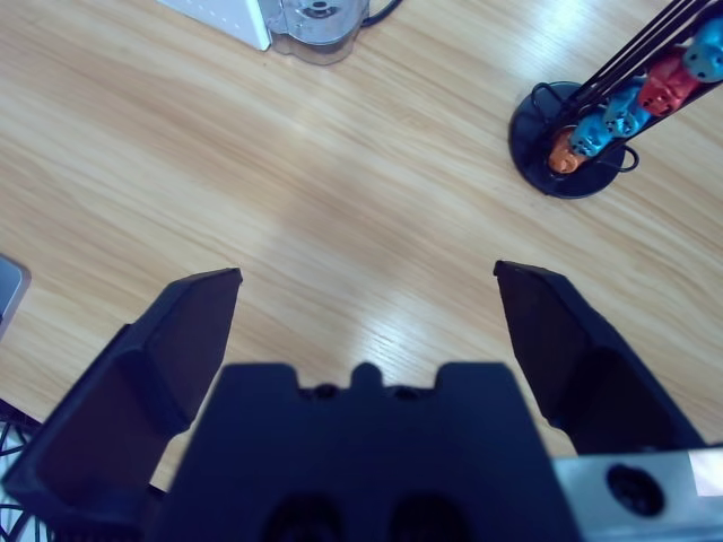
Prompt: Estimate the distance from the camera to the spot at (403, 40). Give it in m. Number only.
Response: 0.312

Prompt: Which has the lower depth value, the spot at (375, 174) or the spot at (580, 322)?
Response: spot at (580, 322)

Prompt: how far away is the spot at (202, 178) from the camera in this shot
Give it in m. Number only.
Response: 0.294

